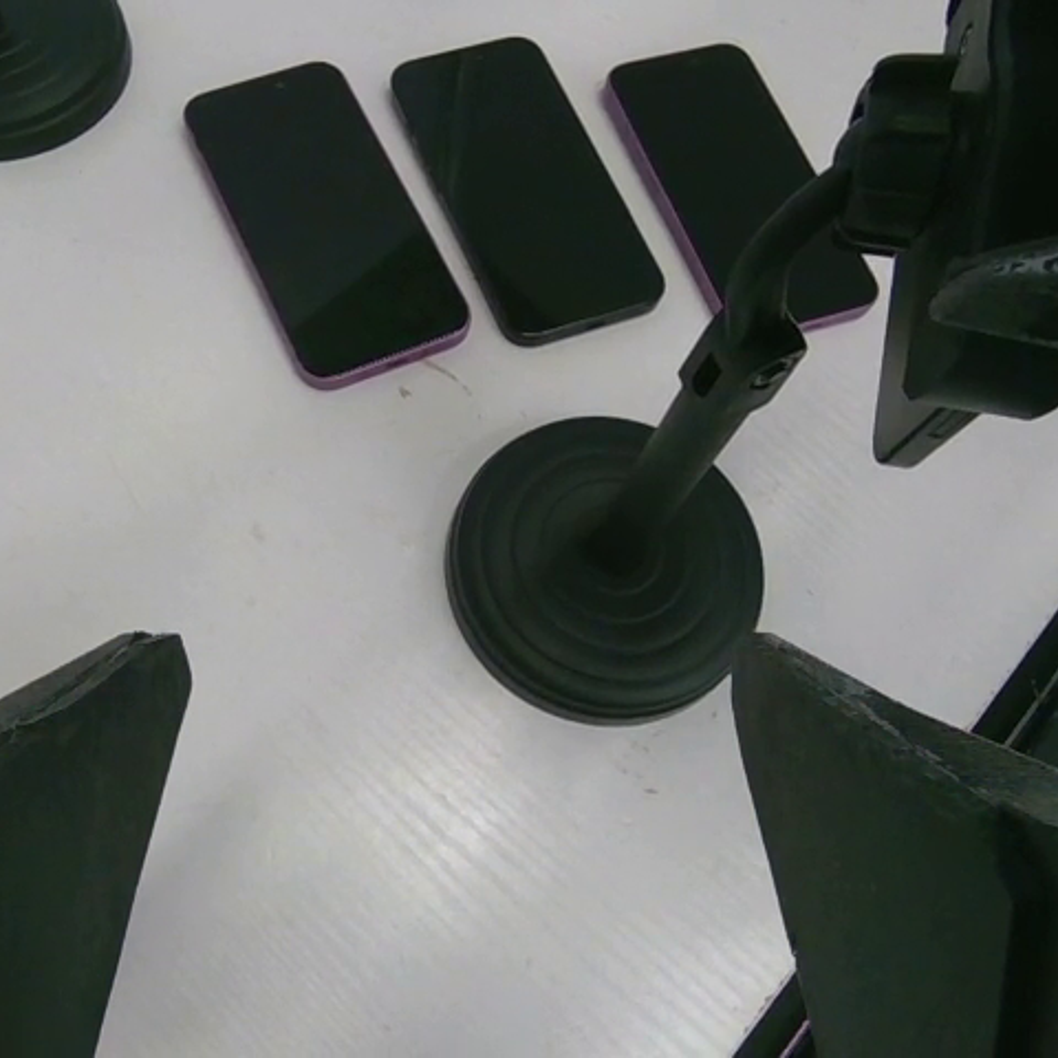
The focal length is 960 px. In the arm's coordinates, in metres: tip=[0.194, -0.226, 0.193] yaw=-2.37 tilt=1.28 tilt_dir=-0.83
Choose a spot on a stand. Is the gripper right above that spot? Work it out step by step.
Stand: pixel (607, 563)
Spot straight below the gripper: (404, 808)
Gap right in the image ~ 0.067 m
Gap up in the image ~ 0.082 m
Image right, in the arm's axes = (cos(yaw), sin(yaw)) = (cos(-2.37), sin(-2.37)) = (-0.717, -0.697)
Image up, in the arm's axes = (-sin(yaw), cos(yaw)) = (0.697, -0.717)
Move = gap right * image right + gap up * image up = 0.067 * (-0.717, -0.697) + 0.082 * (0.697, -0.717) = (0.009, -0.105) m
Target = tip + move = (0.194, -0.226) + (0.009, -0.105) = (0.203, -0.331) m
Length of the move = sqrt(0.009**2 + (-0.105)**2) = 0.105 m
Lined up (within 0.02 m)? 0.105 >= 0.02, so no
